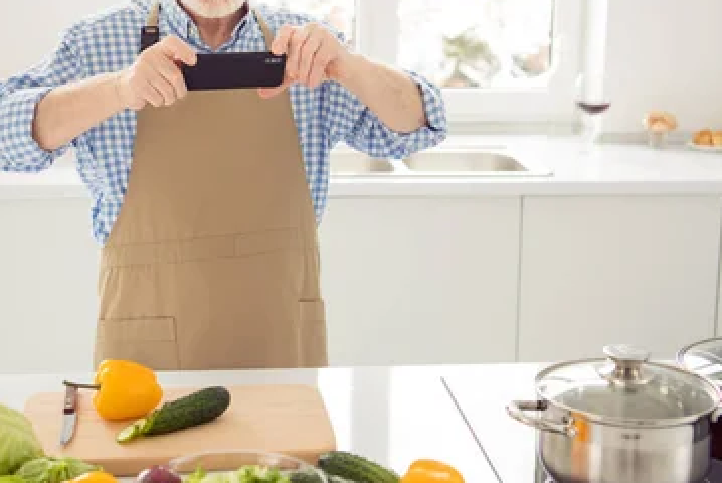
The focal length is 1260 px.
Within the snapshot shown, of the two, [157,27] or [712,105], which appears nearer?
[157,27]

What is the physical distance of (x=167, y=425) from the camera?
1583 mm

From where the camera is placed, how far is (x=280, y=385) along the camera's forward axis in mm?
1801

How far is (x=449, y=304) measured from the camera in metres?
3.22

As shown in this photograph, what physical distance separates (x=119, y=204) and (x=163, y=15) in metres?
0.34

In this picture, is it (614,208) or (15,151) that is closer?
(15,151)

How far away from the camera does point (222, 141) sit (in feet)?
7.05

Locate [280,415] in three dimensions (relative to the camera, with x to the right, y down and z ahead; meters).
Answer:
(-0.11, 0.23, 1.67)

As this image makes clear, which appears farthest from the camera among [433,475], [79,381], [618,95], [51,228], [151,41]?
[618,95]

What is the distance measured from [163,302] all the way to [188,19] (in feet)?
1.60

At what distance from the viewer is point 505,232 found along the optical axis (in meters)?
3.20

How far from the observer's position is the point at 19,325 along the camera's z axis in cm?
310

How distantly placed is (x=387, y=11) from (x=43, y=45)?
3.36 feet

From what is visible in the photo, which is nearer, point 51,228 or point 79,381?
point 79,381

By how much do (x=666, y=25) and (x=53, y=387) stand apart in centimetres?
258

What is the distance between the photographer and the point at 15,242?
3.05 meters

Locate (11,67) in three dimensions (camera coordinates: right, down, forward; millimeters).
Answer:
(-995, -494, 3560)

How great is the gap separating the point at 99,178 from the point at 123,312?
0.24 metres

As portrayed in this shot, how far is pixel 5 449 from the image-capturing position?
4.56ft

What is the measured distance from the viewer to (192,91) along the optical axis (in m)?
2.05

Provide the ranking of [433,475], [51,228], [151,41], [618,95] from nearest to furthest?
[433,475], [151,41], [51,228], [618,95]

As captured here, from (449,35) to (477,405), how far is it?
2244 millimetres

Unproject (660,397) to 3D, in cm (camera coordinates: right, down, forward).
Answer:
(35, 18, 150)
